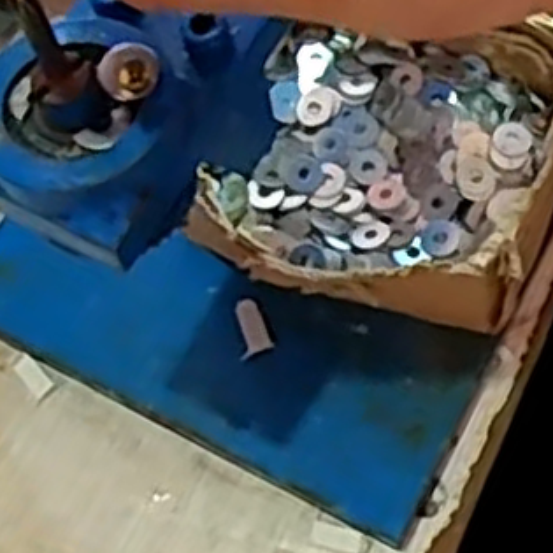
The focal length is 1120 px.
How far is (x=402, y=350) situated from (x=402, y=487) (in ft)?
0.17

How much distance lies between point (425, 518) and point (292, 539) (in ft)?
0.16

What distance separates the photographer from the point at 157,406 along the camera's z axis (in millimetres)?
419

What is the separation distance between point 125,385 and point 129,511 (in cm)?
4.6

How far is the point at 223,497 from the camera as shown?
0.42m

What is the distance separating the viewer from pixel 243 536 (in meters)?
0.41

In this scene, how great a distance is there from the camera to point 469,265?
14.81 inches

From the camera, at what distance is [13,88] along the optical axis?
26.9 centimetres

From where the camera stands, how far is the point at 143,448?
1.398 feet

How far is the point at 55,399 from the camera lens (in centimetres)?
43.7

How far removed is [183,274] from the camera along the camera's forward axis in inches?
17.35

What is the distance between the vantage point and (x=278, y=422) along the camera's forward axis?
0.41 meters

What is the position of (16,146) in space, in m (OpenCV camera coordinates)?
(-0.060, -0.030, 0.262)

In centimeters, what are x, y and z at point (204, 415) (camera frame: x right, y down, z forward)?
(-2.6, 5.0, 41.1)

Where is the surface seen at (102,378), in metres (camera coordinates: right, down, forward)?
(-0.065, 0.038, 0.431)

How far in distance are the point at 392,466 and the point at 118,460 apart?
0.10m
